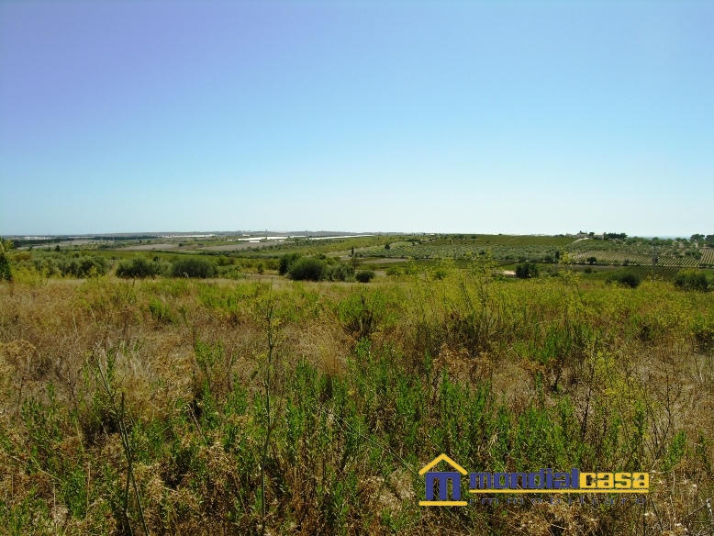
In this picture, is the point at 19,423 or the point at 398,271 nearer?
the point at 19,423

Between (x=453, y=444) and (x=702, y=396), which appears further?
(x=702, y=396)

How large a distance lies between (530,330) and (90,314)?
6866mm

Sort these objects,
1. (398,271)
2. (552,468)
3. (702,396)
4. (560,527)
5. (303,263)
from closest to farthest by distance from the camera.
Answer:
(560,527)
(552,468)
(702,396)
(398,271)
(303,263)

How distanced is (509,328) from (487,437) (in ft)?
11.2

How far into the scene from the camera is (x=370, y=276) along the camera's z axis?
33.1 metres

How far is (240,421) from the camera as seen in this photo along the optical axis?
6.67 feet

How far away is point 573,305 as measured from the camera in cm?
506

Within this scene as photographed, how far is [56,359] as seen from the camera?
4.08 meters

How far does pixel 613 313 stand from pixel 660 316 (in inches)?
30.9

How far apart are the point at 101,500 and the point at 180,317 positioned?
485 centimetres

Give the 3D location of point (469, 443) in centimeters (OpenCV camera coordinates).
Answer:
(65, 102, 221)

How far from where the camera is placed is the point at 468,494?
1980 millimetres

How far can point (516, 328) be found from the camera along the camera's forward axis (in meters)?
5.55

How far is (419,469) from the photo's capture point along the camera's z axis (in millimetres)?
2322

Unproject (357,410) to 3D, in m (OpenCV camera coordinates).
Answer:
(0.00, 1.11, 2.95)

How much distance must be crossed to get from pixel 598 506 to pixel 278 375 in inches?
108

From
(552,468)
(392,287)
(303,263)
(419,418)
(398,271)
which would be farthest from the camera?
(303,263)

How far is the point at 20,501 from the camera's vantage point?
6.26 ft

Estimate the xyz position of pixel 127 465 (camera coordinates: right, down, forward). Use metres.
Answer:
(-1.35, 1.16, 2.23)

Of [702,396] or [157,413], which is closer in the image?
[157,413]

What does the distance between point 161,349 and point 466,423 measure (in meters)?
2.99

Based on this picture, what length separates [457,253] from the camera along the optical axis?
20.0 feet
